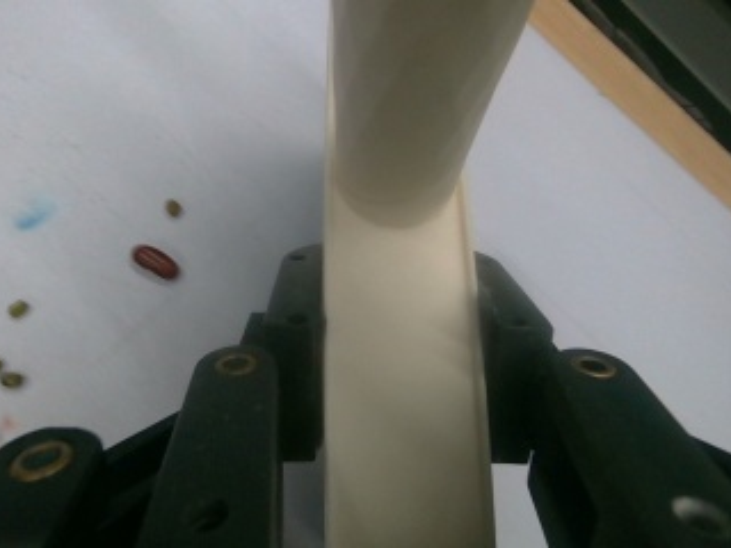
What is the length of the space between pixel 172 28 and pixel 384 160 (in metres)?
0.15

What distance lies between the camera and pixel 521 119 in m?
0.26

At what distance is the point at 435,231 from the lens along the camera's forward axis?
0.10 m

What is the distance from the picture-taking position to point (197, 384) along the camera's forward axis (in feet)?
0.22

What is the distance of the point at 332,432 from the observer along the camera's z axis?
0.08 m

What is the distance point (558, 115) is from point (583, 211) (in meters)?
0.06

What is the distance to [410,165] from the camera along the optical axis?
88 millimetres

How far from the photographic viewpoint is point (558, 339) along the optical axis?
0.696 ft

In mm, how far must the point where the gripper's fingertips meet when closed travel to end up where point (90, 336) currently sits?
89

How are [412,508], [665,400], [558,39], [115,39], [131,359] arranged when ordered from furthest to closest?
[558,39], [665,400], [115,39], [131,359], [412,508]

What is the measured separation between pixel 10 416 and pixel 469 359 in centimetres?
12.0

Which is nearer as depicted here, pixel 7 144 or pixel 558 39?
pixel 7 144

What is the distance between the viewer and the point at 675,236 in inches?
10.78

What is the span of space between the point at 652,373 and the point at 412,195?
0.19 m

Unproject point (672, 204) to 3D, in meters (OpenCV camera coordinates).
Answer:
(0.173, -0.039, 0.285)

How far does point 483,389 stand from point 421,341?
0.041ft

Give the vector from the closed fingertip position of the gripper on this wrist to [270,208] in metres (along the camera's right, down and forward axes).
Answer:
(-0.039, -0.030, 0.067)

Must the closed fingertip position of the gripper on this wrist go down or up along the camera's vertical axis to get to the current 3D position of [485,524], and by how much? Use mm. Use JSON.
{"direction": "down", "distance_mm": 31}

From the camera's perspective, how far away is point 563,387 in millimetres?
68

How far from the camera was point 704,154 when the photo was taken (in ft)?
1.17

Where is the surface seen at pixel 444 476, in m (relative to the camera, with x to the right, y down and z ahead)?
(0.012, 0.031, 0.076)

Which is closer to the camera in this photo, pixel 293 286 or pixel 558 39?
pixel 293 286

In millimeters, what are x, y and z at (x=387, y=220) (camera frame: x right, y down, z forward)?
(4, -10, 96)

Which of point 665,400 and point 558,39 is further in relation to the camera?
point 558,39

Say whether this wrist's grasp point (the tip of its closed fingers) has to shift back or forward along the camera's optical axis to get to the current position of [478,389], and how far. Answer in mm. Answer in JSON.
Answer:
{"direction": "back", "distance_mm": 31}

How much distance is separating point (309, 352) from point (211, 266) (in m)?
0.09

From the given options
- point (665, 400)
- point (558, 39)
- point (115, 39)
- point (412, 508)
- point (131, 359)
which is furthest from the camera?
point (558, 39)
